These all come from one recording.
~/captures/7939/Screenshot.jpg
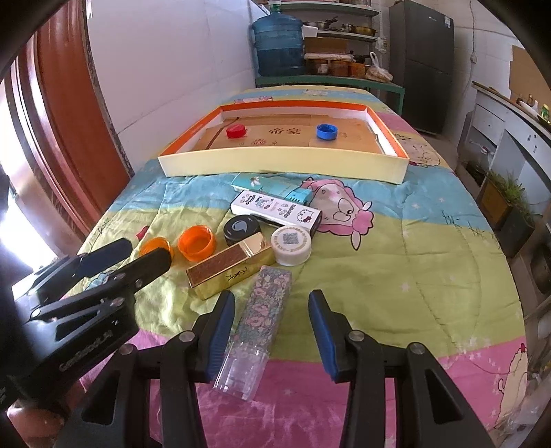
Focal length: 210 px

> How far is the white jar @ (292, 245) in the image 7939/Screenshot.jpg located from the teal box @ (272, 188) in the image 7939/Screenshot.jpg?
Somewhere around 7.2 centimeters.
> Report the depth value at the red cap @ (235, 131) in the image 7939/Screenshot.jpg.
Close to 28.6 centimeters.
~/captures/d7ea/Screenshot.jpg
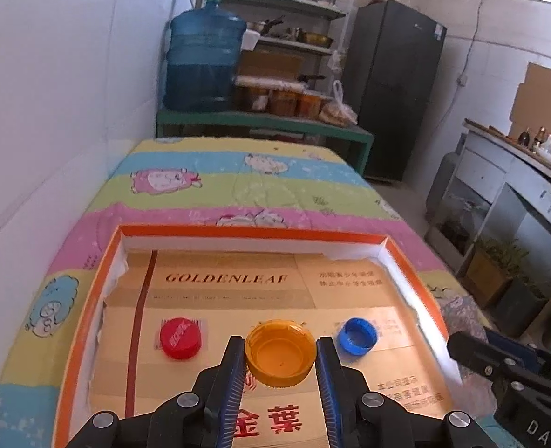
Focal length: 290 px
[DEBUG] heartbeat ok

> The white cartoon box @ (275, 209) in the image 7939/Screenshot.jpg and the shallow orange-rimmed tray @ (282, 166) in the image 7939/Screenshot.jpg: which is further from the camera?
The shallow orange-rimmed tray is farther.
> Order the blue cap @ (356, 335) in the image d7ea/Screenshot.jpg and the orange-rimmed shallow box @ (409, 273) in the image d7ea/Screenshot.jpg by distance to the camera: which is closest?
I'd say the blue cap.
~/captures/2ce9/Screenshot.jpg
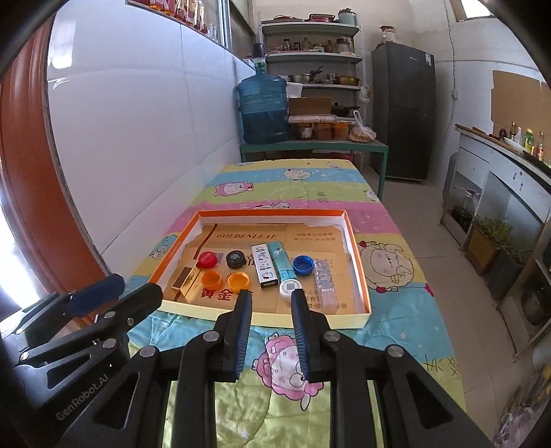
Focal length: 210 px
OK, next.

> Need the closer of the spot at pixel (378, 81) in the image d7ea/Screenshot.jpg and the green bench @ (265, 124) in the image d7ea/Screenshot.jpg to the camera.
The green bench @ (265, 124) in the image d7ea/Screenshot.jpg.
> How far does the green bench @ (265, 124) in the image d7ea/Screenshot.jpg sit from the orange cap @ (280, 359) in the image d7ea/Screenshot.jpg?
Straight line: 96.9 centimeters.
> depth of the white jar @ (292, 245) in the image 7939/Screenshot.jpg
I'd say 14.7 centimeters.
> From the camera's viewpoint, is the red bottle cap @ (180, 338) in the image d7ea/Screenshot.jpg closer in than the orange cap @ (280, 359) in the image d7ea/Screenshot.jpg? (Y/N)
N
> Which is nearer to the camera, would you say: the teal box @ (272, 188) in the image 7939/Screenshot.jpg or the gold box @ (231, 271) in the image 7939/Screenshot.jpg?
It's the gold box.
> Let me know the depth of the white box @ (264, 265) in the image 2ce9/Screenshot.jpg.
The camera is 30.7 centimeters from the white box @ (264, 265) in the image 2ce9/Screenshot.jpg.
